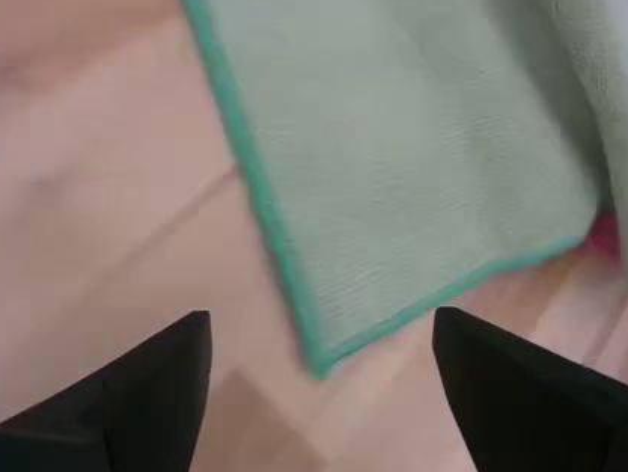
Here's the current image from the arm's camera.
Of the surface at column 556, row 309 and the surface at column 306, row 395, the camera is farther from the surface at column 556, row 309.
Seen from the camera, the surface at column 139, row 180 lies at a depth of 126 millimeters.
The estimated depth of the surface at column 524, row 35 from the camera is 206 millimeters.
The depth of the surface at column 250, row 136 is 145 millimeters.
From the viewpoint of this photo, the surface at column 89, row 219 is 119 millimeters away.
